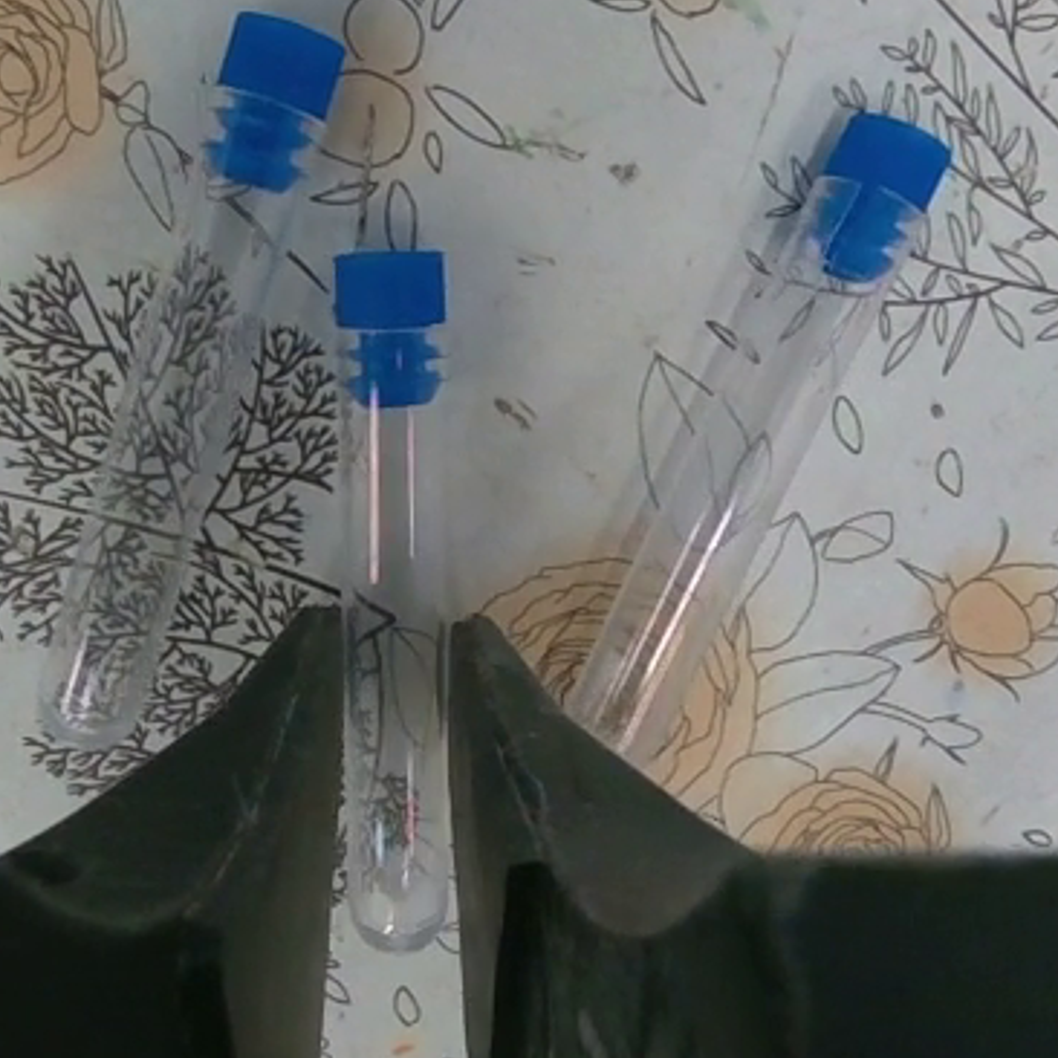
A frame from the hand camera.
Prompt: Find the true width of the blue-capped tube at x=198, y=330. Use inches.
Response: 0.5 in.

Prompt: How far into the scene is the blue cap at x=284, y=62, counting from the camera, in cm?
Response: 13.5 cm.

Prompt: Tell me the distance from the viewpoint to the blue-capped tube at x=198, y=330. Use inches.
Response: 5.8 in.

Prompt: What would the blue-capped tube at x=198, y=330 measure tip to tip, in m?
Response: 0.088 m.

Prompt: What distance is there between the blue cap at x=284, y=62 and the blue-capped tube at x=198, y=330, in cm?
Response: 3.2 cm.

